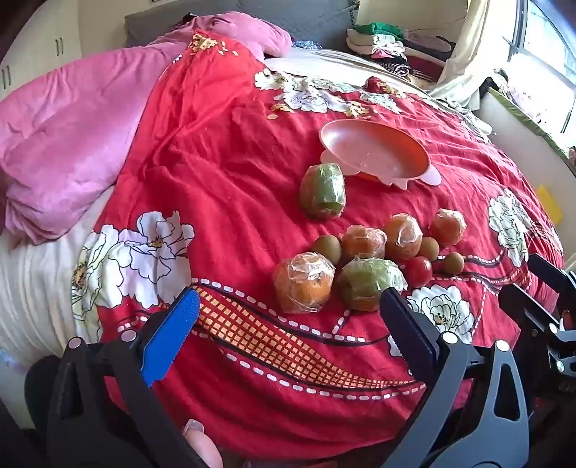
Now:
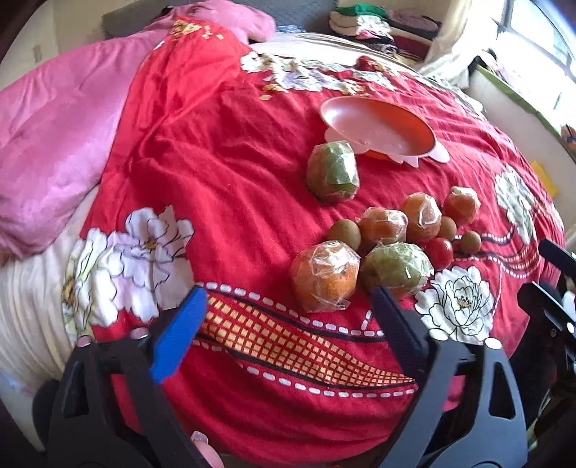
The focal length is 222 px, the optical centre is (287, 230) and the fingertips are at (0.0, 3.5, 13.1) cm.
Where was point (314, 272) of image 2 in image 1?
[290, 277]
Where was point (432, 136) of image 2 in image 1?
[427, 160]
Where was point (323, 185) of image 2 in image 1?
[311, 203]
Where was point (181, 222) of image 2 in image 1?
[185, 226]
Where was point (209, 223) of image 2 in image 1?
[209, 229]
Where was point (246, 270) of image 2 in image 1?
[236, 272]
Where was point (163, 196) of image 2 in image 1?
[171, 202]
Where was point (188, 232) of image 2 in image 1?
[190, 235]
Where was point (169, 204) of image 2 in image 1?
[176, 210]
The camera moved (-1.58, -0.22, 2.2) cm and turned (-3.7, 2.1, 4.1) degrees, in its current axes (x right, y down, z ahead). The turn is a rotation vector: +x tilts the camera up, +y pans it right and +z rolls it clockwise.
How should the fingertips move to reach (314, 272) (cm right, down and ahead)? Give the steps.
In image 1: (290, 277)
Lens distortion: small
Without the rotation = (290, 277) rotated by (3.7, -2.1, -4.1) degrees = (285, 262)
Shift in x = 285 - 314 = -29 px
Pixels from centre = 285 - 287 = -2 px
Depth = (focal length * move right - pixels from centre * move ahead) / shift = (222 * (-1.58) - (-2) * 2.2) / (-29) = (-350.76 - (-4.4)) / (-29) = -346.36 / (-29) = 11.9 cm
Right of the camera = (x - centre x) * depth / focal length = (314 - 287) * 11.9 / 222 = 1.4 cm
Down from the camera = (y - centre y) * depth / focal length = (272 - 230) * 11.9 / 222 = 2.3 cm
Offset = (right, down, depth) - fingertips = (1.4, 2.3, 11.9) - (0.0, 3.5, 13.1) = (1.4, -1.2, -1.2) cm
Between the fingers? maybe
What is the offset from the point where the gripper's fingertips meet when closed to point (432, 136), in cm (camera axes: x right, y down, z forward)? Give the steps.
In image 1: (427, 160)
Lens distortion: too large to triangulate
Depth by eye: about 22.5 cm
Right of the camera: about 18.9 cm
Down from the camera: about -12.2 cm
Offset = (right, down, depth) - fingertips = (18.9, -12.2, 22.5) - (0.0, 3.5, 13.1) = (18.9, -15.7, 9.4) cm
Between the fingers? no
